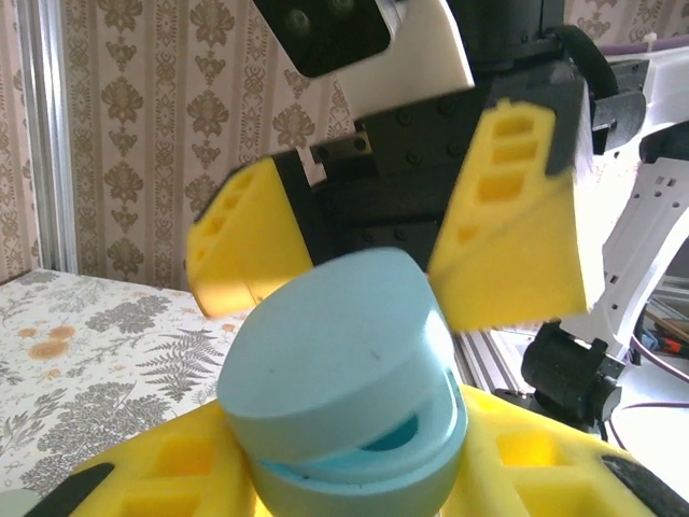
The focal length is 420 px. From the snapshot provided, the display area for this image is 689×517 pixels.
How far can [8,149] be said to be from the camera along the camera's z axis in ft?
2.078

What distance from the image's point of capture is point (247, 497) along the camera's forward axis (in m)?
0.065

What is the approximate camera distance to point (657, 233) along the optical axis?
0.386 meters

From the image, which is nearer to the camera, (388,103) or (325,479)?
(325,479)

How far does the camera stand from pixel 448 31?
0.446ft

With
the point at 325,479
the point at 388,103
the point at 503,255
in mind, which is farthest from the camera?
the point at 388,103

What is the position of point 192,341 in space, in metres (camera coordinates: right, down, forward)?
(-0.214, 0.114, 0.575)

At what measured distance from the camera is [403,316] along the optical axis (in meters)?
0.069

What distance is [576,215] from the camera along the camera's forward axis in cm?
8.4

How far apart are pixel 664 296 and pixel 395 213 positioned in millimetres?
1107

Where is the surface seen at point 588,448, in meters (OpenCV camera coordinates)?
(0.037, 0.029, 0.064)

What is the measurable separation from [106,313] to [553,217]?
2.179 feet

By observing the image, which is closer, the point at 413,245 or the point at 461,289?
the point at 461,289

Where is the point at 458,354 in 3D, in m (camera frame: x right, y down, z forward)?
(0.171, 0.149, 0.651)

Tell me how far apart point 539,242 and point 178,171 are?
0.717 m

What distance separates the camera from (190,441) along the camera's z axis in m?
0.070

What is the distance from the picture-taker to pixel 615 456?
62 millimetres

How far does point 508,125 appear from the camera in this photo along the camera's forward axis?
10.9 centimetres

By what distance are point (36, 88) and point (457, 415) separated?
817 millimetres

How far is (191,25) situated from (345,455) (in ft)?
2.406

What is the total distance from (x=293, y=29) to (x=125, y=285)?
0.670 m

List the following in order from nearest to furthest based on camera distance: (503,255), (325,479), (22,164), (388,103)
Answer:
1. (325,479)
2. (503,255)
3. (388,103)
4. (22,164)

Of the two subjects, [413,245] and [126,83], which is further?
[126,83]
